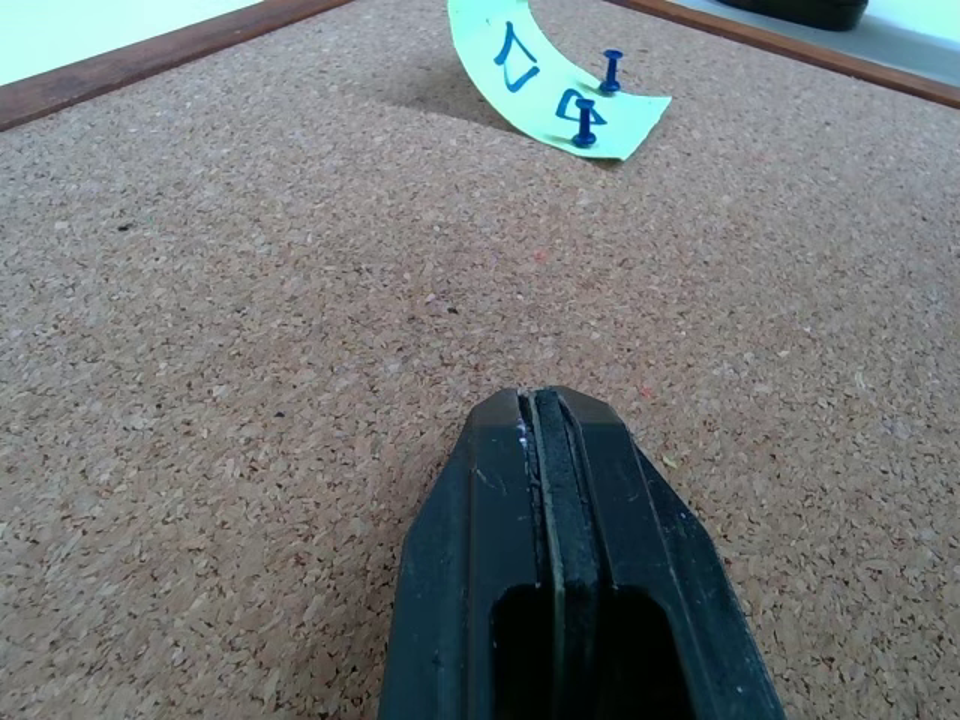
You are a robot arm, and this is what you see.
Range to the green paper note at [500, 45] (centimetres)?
approximately 19.3cm
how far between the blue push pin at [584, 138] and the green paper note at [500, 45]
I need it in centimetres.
approximately 4.5cm
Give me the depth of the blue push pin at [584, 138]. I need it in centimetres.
approximately 18.2cm
